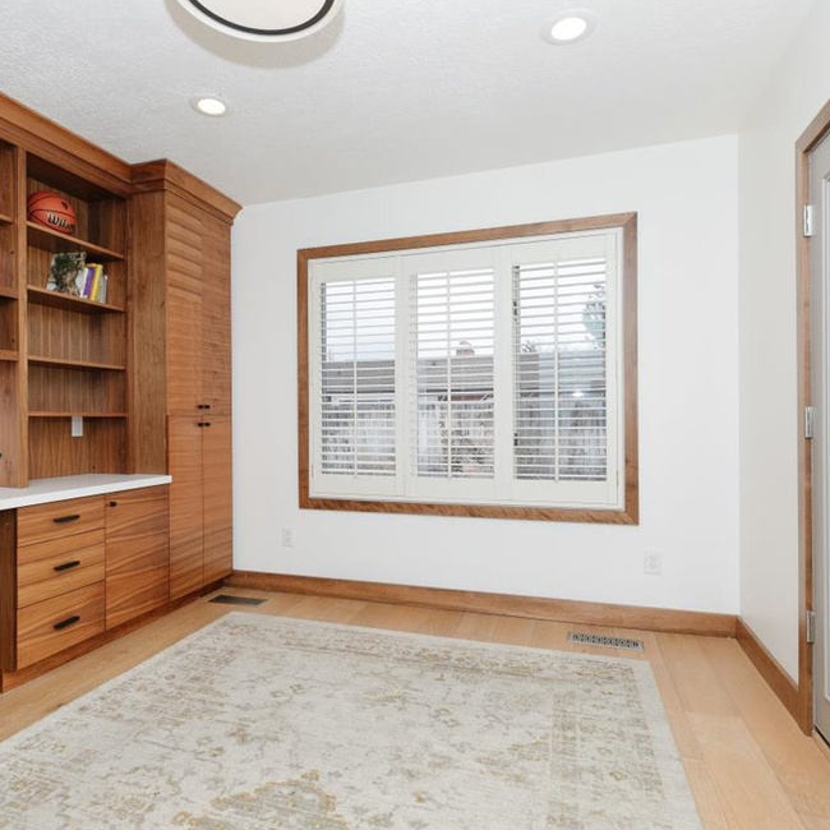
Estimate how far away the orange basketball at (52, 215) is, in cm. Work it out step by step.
Edges: (27, 202), (77, 220)
Physical size ≈ 28.3 cm
Apparent size = √((77 - 27)² + (220 - 202)²) = 53 px
Focal length ≈ 570 px
Depth = focal length · physical size / apparent size = 570 · 28.3 / 53 = 304.4 cm
